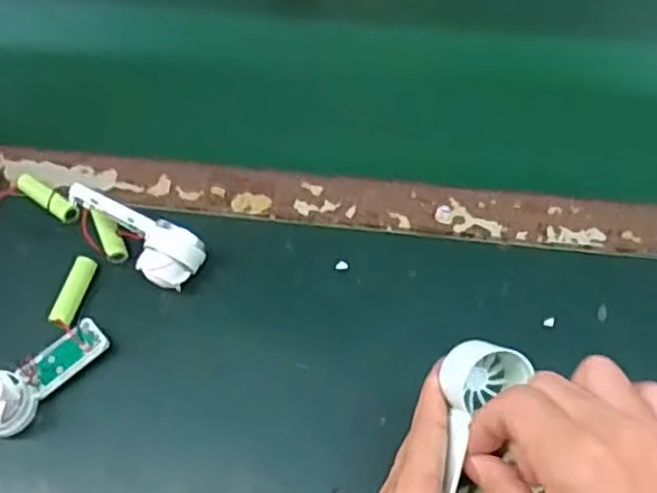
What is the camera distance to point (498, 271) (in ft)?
1.564

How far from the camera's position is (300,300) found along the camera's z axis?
476 mm

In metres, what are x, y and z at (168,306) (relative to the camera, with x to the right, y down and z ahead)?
(-0.110, 0.044, 0.488)

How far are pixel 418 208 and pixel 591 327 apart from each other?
0.150 meters

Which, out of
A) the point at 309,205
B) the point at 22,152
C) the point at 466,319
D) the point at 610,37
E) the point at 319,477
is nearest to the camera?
the point at 319,477

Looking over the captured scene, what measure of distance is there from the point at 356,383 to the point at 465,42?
0.385 metres

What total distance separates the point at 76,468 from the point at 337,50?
451 mm

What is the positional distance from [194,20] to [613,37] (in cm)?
38.7

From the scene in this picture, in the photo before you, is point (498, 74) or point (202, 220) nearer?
point (202, 220)

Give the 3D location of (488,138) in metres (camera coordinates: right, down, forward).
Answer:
(0.161, -0.104, 0.692)

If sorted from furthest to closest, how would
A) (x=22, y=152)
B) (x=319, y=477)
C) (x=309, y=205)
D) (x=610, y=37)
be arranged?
(x=610, y=37) → (x=22, y=152) → (x=309, y=205) → (x=319, y=477)

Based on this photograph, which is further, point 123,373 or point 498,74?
point 498,74

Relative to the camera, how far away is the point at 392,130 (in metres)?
0.713

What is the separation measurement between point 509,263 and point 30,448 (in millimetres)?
342

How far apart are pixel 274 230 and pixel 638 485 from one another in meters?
0.327

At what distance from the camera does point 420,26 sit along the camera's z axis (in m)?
0.683

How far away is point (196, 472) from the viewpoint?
0.426 meters

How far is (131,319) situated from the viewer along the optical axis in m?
0.485

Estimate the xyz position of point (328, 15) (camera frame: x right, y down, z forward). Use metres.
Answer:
(0.003, -0.213, 0.686)

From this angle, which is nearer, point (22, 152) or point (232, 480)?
point (232, 480)

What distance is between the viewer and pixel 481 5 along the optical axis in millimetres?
664

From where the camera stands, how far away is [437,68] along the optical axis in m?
0.692

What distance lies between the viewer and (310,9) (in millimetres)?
684
